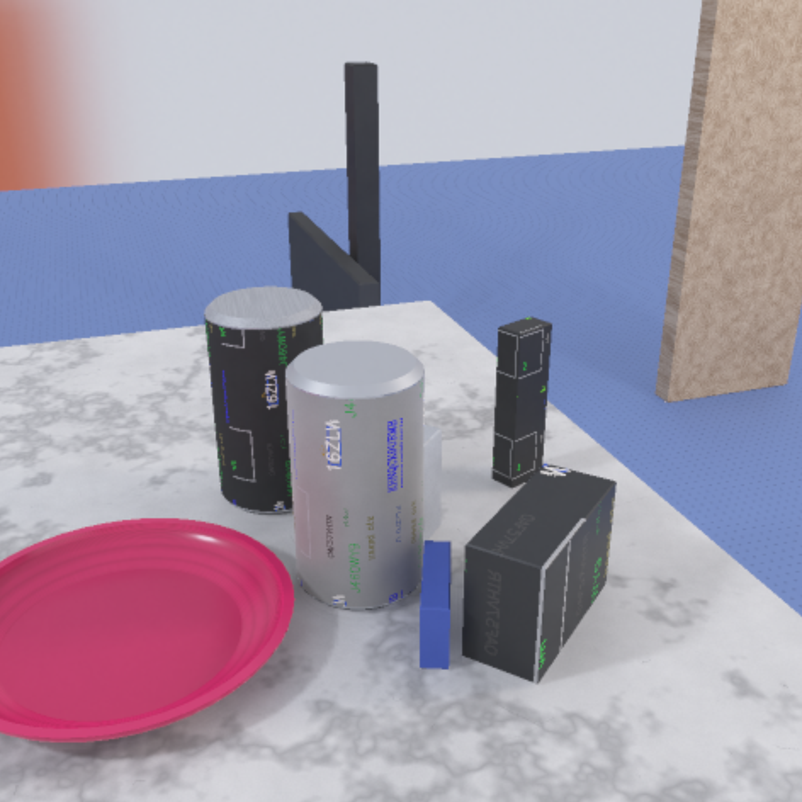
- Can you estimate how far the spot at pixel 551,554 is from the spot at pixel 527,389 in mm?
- 172 millimetres.
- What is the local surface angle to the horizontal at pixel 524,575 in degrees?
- 90 degrees.
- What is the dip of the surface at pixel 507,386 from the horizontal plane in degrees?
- 90 degrees.
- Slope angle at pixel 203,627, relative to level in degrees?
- 0 degrees.
